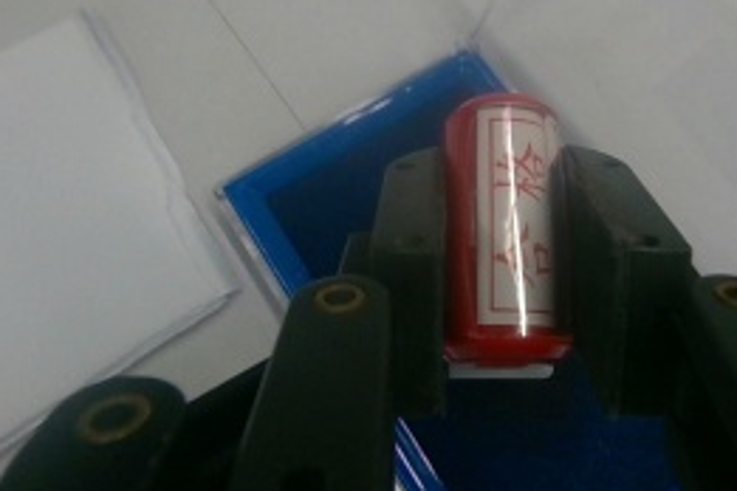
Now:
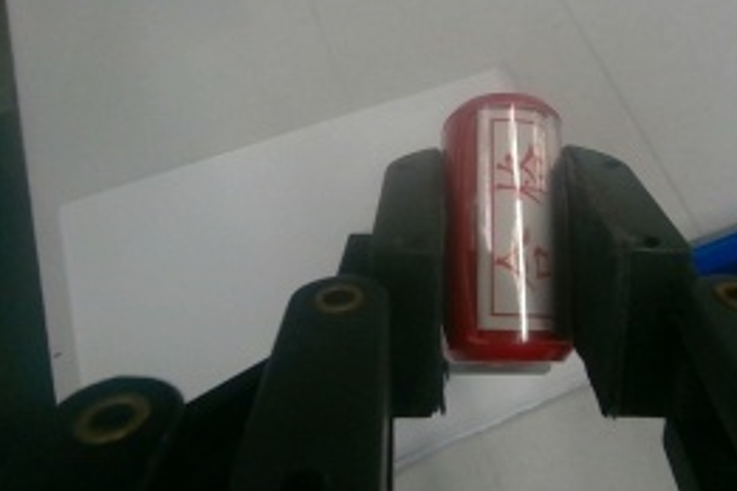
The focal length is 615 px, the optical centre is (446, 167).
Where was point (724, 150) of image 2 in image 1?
[337, 52]
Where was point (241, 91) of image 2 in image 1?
out of view
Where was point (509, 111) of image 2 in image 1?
moved
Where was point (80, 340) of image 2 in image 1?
out of view
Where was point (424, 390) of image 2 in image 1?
on the gripper
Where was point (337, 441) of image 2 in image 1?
on the gripper
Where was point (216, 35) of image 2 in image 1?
out of view
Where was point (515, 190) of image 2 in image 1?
moved
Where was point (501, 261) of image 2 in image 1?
moved
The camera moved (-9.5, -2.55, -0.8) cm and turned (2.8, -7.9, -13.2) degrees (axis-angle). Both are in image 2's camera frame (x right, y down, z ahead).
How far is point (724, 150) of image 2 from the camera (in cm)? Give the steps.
Match in image 1: (337, 52)
Lens distortion: small
With the camera's turn undone = (337, 52) rotated by (-2.8, 7.9, 13.2) degrees = (448, 72)
Disparity in x = 448 - 724 = -276 px
Pixels from centre = 448 - 446 = 2 px
Depth = (focal length * move right - pixels from centre * move ahead) / disparity = (615 * (-9.5) - 2 * (-0.8)) / (-276) = (-5842.5 - (-1.6)) / (-276) = -5840.9 / (-276) = 21.2 cm
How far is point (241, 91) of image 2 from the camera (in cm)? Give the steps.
Match in image 1: out of view, so can't triangulate
Estimated depth: about 21.4 cm
